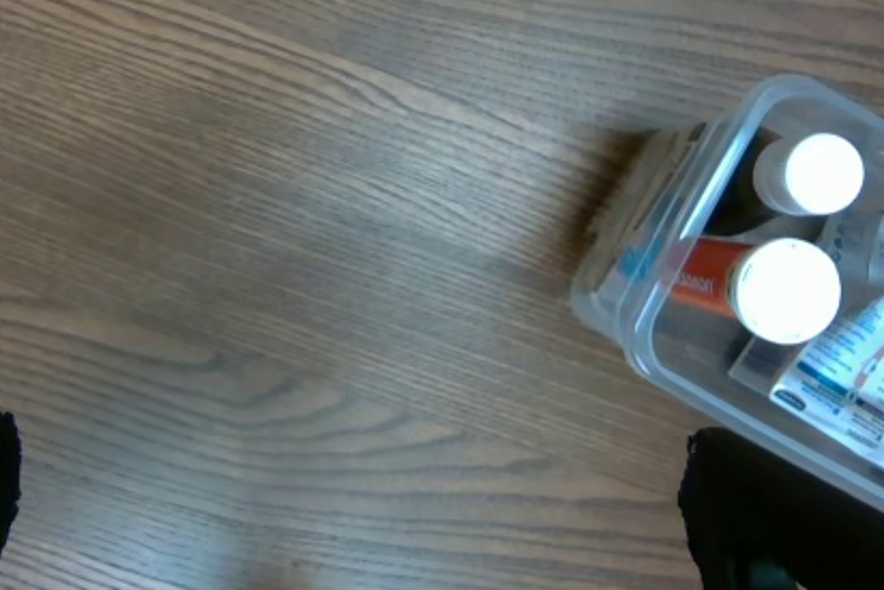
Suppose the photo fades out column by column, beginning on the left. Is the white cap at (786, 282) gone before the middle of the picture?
no

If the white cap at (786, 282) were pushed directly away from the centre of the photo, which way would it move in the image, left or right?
right

